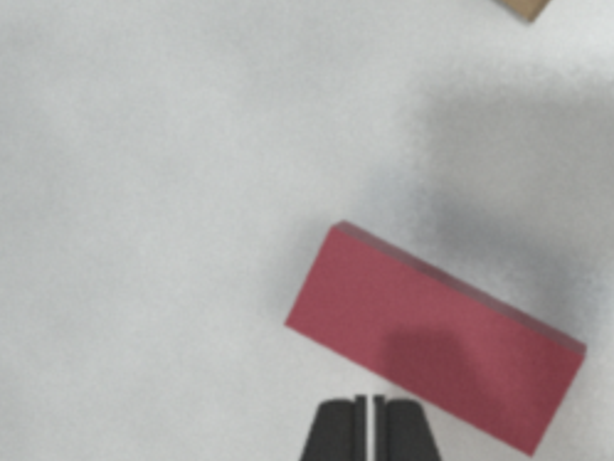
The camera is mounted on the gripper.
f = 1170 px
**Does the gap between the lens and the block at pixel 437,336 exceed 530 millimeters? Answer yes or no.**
no

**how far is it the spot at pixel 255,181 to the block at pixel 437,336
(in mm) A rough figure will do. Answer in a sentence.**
In the real scene, the spot at pixel 255,181 and the block at pixel 437,336 are separated by 57 millimeters, point to point.

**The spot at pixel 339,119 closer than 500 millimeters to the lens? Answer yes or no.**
yes

